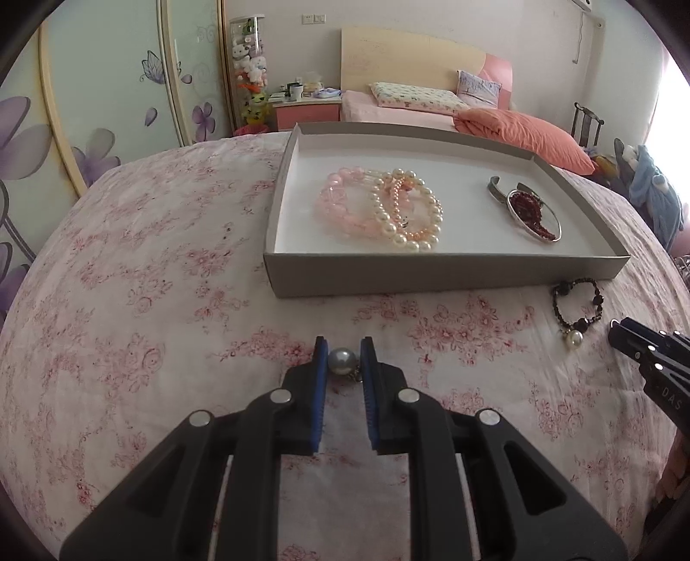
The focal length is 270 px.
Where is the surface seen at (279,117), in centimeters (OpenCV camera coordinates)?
(-44.3, -113.1, 153.3)

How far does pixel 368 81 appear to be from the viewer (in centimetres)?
156.8

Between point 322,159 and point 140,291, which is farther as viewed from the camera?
point 322,159

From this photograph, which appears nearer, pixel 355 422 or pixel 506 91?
pixel 355 422

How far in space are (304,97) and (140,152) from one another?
1185mm

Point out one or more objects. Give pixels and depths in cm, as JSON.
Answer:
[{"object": "grey pearl", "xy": [342, 362], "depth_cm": 11.6}, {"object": "floral bedsheet", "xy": [129, 302], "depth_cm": 14.0}]

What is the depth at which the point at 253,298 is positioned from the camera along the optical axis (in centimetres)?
14.7

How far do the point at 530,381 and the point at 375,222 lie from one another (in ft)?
0.458

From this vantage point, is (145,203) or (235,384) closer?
(235,384)

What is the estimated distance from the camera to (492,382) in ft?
0.383

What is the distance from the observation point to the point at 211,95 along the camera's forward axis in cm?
129.7

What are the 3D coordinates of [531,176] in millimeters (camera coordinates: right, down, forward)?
(256, -144, 275)

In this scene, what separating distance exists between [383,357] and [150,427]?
0.129m

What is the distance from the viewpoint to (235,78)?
136.5 centimetres

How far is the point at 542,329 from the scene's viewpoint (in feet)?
0.445

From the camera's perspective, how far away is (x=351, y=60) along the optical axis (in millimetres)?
1432

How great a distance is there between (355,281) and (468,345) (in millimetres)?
72

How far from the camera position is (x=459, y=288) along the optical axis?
150 millimetres
